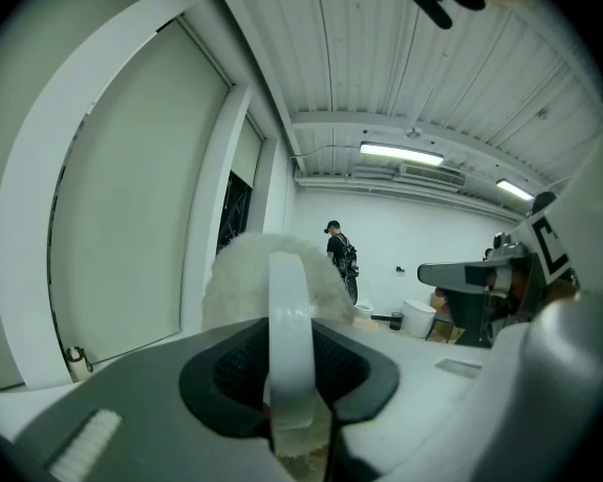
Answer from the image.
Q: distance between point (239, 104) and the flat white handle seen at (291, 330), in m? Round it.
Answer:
about 1.60 m
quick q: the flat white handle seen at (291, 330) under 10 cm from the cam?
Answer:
yes
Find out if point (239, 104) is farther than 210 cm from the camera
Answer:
no
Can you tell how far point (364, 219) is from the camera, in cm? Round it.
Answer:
about 318 cm
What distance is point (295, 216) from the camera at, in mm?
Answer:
about 3319 mm
